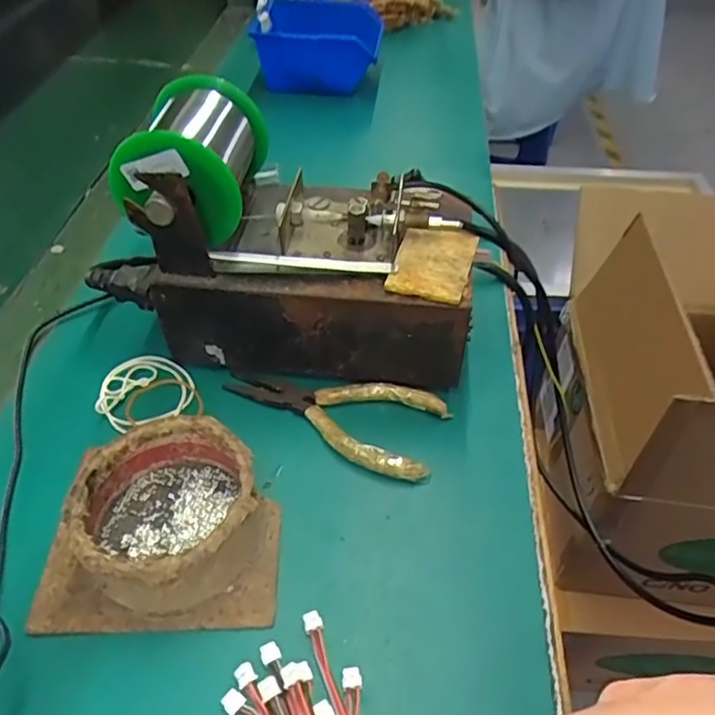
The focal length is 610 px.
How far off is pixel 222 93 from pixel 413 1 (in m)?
0.537

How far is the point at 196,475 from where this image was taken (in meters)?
0.327

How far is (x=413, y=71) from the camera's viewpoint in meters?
0.791

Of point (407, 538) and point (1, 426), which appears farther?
point (1, 426)

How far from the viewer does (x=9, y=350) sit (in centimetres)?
39.4

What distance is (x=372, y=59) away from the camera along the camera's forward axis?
0.638 m

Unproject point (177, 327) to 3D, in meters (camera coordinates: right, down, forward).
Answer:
(-0.105, -0.018, 0.360)

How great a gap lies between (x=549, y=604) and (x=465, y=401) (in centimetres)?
12.4

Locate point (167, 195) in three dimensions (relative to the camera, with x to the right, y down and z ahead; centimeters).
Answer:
(-9.4, -8.0, 30.4)

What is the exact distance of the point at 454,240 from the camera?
353 millimetres

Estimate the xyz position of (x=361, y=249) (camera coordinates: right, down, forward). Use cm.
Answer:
(0.3, -6.2, 35.4)

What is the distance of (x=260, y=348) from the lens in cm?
36.8

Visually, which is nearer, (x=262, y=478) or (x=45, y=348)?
(x=262, y=478)

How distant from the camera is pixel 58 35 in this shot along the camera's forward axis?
1027 millimetres

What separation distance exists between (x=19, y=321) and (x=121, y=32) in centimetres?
72.1

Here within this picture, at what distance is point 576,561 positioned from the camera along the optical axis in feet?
2.604

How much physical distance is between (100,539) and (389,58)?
730 mm

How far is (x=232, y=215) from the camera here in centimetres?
33.3

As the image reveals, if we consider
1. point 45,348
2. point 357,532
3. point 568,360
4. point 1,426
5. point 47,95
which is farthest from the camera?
point 568,360

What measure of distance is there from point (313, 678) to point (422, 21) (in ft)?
2.501

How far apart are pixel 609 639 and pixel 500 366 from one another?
58.1 centimetres

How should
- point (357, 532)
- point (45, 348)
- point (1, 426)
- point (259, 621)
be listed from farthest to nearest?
point (45, 348)
point (1, 426)
point (357, 532)
point (259, 621)

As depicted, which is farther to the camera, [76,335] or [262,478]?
[76,335]
